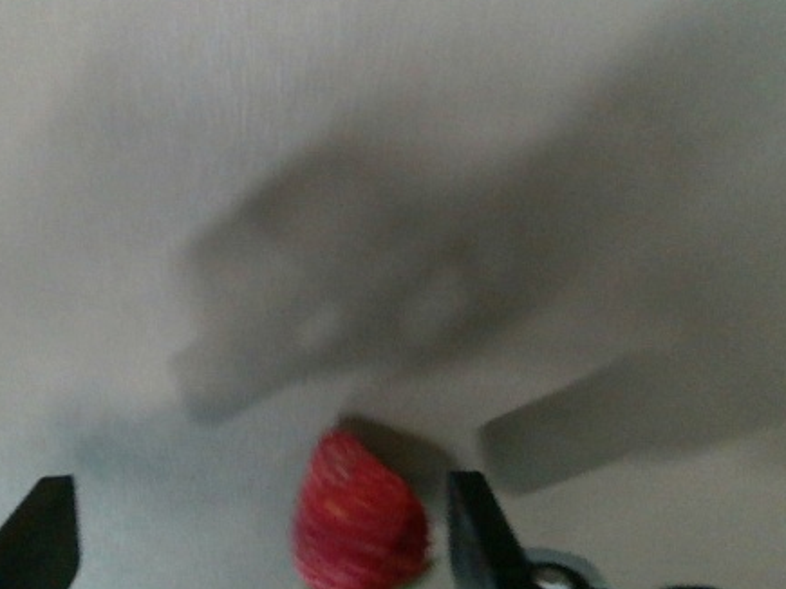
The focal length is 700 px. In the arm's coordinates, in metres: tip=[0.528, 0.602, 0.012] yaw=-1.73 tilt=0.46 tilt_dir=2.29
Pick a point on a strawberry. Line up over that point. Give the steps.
Strawberry: at (362, 519)
Where the gripper would land: (287, 439)
Offset right in the image: about 0.026 m
Offset up in the image: about 0.004 m
Image right, in the arm's axes = (cos(yaw), sin(yaw)) = (cos(-1.73), sin(-1.73)) = (-0.159, -0.987)
Image up, in the arm's axes = (-sin(yaw), cos(yaw)) = (0.987, -0.159)
Move = offset right * image right + offset up * image up = 0.026 * (-0.159, -0.987) + 0.004 * (0.987, -0.159) = (0.000, -0.026) m
New position = tip + move = (0.528, 0.602) + (0.000, -0.026) = (0.528, 0.576) m
Length of the move = sqrt(0.000^2 + (-0.026)^2) = 0.026 m
Lined up before the move (within 0.02 m)? 0.026 >= 0.02, so no
